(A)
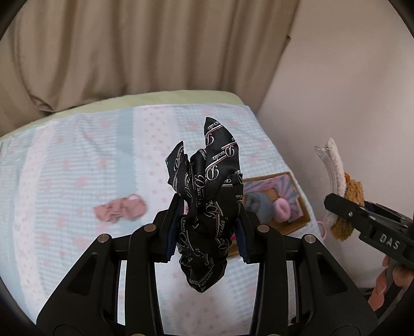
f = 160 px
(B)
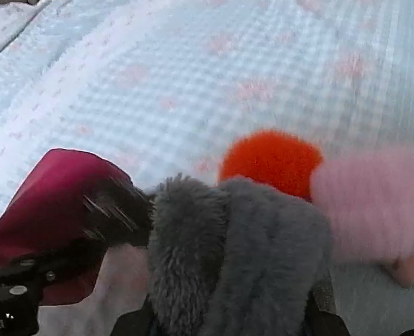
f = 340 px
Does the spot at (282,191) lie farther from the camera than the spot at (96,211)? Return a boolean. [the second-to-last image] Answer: true
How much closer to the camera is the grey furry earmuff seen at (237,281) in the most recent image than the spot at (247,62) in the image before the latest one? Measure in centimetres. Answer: 60.0
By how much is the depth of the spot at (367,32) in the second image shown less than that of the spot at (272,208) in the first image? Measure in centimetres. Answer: 5.7
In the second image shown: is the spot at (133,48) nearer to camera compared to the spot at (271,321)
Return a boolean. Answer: false
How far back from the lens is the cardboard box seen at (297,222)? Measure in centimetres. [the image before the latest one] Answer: 39.9
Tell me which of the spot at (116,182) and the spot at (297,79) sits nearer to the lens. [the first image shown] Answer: spot at (116,182)
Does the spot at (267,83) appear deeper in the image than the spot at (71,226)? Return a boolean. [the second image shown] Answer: true
